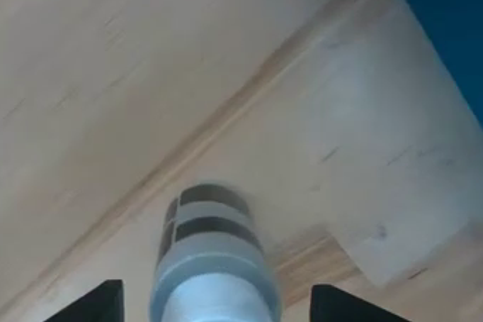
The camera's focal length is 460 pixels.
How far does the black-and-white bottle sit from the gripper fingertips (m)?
0.016
